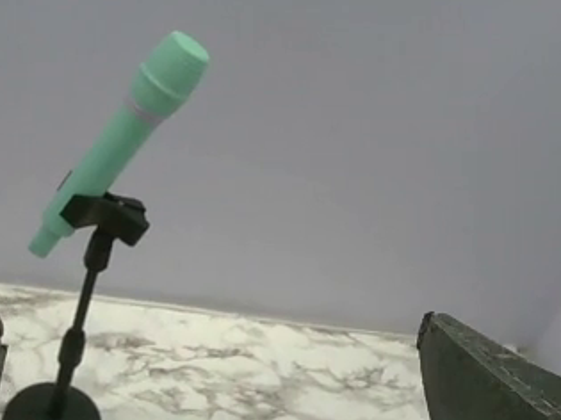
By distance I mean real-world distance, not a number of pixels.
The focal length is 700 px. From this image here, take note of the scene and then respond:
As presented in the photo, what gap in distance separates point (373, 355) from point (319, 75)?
458mm

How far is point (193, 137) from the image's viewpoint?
0.86 meters

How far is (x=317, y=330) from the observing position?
1080 millimetres

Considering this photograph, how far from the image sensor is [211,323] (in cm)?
100.3

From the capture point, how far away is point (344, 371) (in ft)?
3.35

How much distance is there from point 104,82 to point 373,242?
17.85 inches

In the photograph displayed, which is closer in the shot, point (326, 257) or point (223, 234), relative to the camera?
point (223, 234)

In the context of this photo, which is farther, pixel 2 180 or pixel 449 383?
pixel 2 180

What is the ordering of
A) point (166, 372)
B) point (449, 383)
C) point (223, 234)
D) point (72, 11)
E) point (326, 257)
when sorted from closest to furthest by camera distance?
point (449, 383) < point (72, 11) < point (166, 372) < point (223, 234) < point (326, 257)

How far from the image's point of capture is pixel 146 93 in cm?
53.7

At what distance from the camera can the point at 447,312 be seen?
3.794 feet

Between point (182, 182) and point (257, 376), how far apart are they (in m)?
0.28

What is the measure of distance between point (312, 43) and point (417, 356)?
0.55 metres

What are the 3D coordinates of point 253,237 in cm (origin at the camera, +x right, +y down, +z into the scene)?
(-3.8, 3.9, 97.4)

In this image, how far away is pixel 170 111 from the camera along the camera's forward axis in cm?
55.1

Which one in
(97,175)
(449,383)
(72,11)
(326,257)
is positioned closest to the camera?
(449,383)

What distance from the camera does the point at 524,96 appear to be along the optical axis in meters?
0.94

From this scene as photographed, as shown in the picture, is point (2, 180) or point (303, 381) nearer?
point (2, 180)

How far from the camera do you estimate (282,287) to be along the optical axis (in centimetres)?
104.0

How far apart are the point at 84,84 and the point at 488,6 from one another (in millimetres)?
484

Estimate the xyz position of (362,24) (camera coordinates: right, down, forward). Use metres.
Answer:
(0.094, -0.216, 0.827)

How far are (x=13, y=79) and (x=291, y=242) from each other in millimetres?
432

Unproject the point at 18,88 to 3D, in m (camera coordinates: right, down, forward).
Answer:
(-0.295, -0.137, 0.774)
